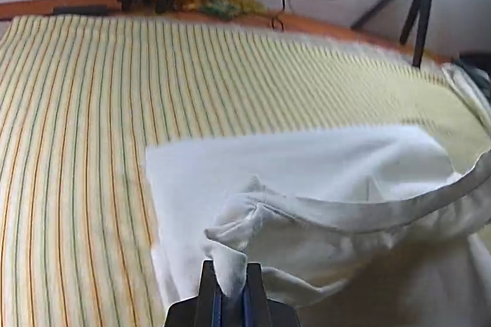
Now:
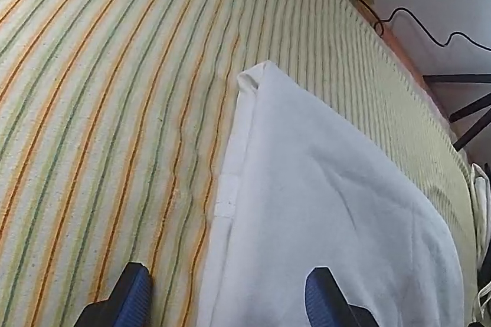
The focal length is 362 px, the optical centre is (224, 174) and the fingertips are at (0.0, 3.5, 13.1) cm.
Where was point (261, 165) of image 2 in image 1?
[175, 231]
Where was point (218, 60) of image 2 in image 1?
[126, 169]
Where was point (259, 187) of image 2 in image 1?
[178, 243]
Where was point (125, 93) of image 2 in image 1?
[71, 240]
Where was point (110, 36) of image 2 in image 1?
[45, 206]
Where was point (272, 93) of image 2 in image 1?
[169, 167]
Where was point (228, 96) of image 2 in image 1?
[144, 191]
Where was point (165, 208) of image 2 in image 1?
[129, 295]
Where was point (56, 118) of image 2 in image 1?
[37, 280]
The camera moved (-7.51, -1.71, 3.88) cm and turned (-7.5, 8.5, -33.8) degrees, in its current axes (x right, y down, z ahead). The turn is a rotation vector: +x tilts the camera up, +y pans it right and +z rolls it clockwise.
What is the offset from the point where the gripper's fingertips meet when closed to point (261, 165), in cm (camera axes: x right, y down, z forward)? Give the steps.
Same point in image 1: (175, 231)
Lens distortion: small
Without the rotation = (175, 231) rotated by (7.5, -8.5, 33.8) degrees = (112, 133)
Parallax in x = 112 - 261 = -149 px
Pixels from centre = 112 - 224 = -112 px
Depth = (focal length * move right - pixels from centre * move ahead) / parallax = (362 * (-7.51) - (-112) * 3.88) / (-149) = (-2718.62 - (-434.56)) / (-149) = -2284.06 / (-149) = 15.3 cm
Right of the camera = (x - centre x) * depth / focal length = (261 - 224) * 15.3 / 362 = 1.6 cm
Down from the camera = (y - centre y) * depth / focal length = (165 - 174) * 15.3 / 362 = -0.4 cm
From the fingertips = (right, down, depth) - fingertips = (1.6, -0.4, 15.3) - (0.0, 3.5, 13.1) = (1.6, -3.9, 2.2) cm
Between the fingers? no
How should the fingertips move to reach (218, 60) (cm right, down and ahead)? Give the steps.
Same point in image 1: (126, 169)
Lens distortion: small
Without the rotation = (126, 169) rotated by (7.5, -8.5, 33.8) degrees = (101, 48)
Parallax in x = 101 - 218 = -117 px
Pixels from centre = 101 - 224 = -123 px
Depth = (focal length * move right - pixels from centre * move ahead) / parallax = (362 * (-7.51) - (-123) * 3.88) / (-117) = (-2718.62 - (-477.24)) / (-117) = -2241.38 / (-117) = 19.2 cm
Right of the camera: about -0.3 cm
Down from the camera: about -6.2 cm
From the fingertips = (right, down, depth) - fingertips = (-0.3, -6.2, 19.2) - (0.0, 3.5, 13.1) = (-0.3, -9.7, 6.1) cm
Between the fingers? no
